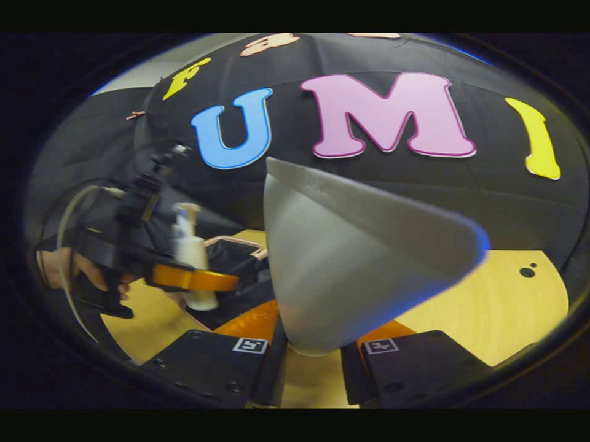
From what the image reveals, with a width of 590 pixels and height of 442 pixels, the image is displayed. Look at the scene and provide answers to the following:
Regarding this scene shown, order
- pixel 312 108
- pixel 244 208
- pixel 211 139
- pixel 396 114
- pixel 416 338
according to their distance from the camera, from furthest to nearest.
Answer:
1. pixel 244 208
2. pixel 211 139
3. pixel 312 108
4. pixel 396 114
5. pixel 416 338

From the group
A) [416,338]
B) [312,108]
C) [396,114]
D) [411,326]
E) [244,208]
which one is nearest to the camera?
[416,338]

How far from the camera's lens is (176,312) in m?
0.322

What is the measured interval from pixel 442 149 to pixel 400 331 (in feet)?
1.350

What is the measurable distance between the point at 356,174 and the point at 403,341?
1.348 feet

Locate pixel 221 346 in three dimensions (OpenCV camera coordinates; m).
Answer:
(-0.035, 0.062, 0.058)

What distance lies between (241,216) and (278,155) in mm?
341

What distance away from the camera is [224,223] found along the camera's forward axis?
74.3 cm

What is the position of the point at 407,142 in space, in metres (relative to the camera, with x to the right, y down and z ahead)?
(0.234, -0.201, 0.305)

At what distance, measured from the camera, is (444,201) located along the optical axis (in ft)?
1.072

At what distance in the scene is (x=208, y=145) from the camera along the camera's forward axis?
49.6 cm

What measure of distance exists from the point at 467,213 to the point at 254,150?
24.04 inches

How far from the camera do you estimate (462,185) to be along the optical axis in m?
0.279

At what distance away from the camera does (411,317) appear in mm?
225

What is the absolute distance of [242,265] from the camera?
0.431m

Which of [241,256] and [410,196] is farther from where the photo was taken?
[241,256]

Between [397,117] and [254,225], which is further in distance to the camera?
[254,225]

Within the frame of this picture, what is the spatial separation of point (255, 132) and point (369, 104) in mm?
316

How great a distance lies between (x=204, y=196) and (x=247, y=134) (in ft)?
1.016

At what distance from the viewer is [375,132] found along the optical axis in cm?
32.9

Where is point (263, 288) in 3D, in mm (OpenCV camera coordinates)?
(-70, 163, 376)

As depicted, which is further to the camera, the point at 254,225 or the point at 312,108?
the point at 254,225

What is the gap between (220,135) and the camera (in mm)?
483
